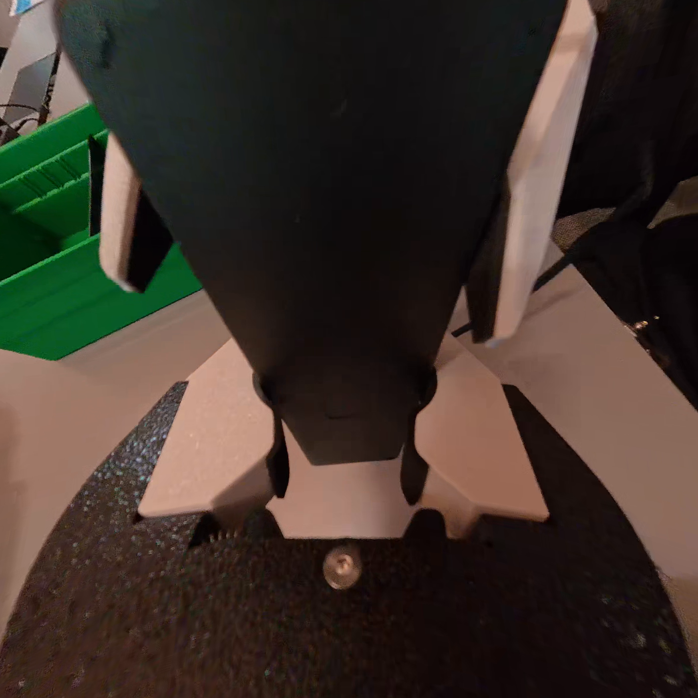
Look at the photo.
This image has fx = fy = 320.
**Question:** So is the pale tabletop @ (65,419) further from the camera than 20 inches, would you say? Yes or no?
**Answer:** no

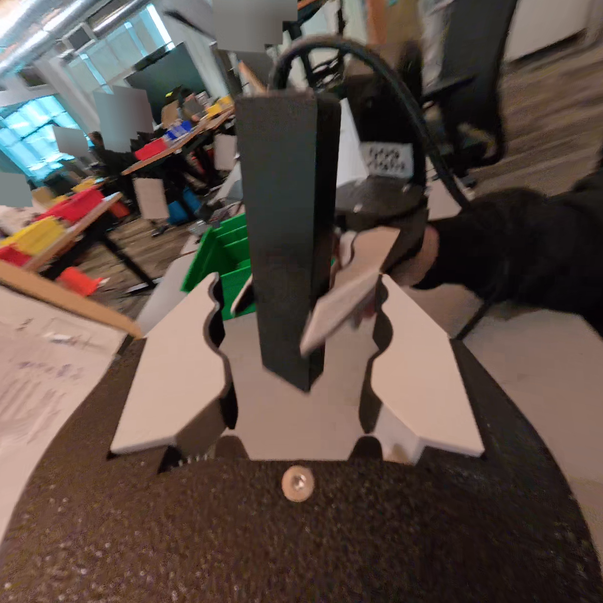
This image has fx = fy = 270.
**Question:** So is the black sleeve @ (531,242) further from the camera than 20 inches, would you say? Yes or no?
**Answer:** no

